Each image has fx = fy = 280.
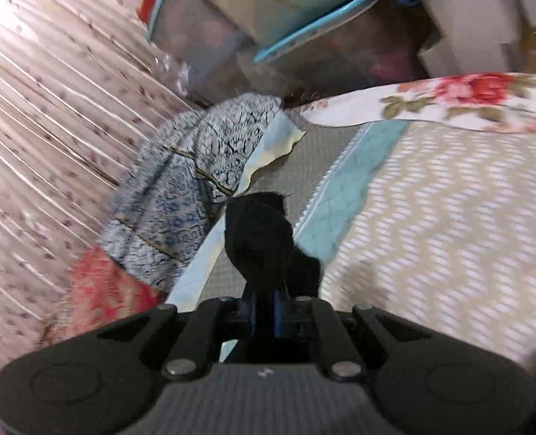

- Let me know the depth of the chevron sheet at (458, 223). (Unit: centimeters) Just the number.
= 20.4
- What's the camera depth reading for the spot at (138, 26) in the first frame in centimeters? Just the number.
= 94.3
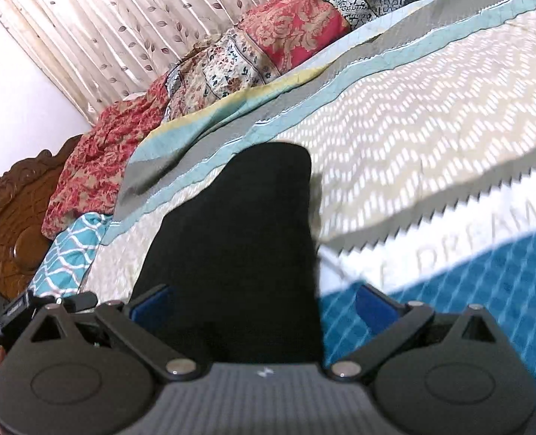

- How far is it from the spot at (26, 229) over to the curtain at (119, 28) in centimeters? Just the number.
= 108.8
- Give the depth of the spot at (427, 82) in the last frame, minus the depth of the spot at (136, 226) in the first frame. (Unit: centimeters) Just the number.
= -32.6
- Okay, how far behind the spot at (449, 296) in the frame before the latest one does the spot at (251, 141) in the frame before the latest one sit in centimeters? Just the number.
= 38.7
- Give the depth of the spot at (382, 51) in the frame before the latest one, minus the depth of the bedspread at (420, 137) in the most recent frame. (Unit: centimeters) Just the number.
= 18.9
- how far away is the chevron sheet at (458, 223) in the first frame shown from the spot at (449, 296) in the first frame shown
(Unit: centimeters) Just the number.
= 6.5
